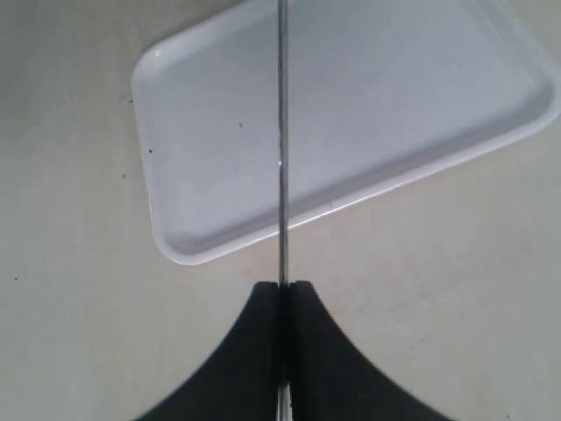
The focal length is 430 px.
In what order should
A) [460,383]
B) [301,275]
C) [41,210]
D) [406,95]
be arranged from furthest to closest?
[41,210] > [406,95] > [301,275] > [460,383]

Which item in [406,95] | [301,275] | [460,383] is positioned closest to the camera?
[460,383]

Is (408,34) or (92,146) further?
(92,146)

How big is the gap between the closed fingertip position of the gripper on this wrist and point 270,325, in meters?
0.030

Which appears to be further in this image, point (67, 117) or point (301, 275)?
point (67, 117)

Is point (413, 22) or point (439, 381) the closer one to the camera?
point (439, 381)

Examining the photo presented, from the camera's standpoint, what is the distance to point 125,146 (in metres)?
0.336

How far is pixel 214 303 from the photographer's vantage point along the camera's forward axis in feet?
0.865

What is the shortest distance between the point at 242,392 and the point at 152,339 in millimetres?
220

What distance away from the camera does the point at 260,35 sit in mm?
335

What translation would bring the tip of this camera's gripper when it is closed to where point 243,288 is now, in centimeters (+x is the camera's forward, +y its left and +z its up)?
(14.1, 2.3, -2.4)

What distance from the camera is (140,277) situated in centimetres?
28.7

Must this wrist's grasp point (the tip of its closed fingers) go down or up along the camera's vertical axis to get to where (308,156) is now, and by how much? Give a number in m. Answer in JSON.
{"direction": "up", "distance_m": 0.058}

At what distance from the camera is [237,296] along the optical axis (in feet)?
0.855

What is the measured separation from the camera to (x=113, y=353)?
0.271m

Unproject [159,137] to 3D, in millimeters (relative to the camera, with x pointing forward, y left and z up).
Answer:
(325, 90, 42)

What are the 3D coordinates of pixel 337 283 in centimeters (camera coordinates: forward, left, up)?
(24.5, -3.3, -5.1)

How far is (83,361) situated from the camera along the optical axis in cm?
27.6

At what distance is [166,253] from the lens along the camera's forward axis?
10.88 inches

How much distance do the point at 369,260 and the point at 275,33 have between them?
0.619 feet

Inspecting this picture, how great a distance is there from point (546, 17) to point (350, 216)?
0.572 feet

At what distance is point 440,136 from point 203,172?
0.512 ft

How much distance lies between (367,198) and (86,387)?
0.207 m

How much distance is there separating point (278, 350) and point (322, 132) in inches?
8.10

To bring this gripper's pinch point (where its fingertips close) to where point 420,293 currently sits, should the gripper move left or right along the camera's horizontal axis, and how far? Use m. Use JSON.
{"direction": "right", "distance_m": 0.073}

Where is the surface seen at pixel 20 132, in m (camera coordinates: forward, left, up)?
(0.380, 0.225, 0.053)

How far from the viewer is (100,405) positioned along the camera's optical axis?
0.856 ft
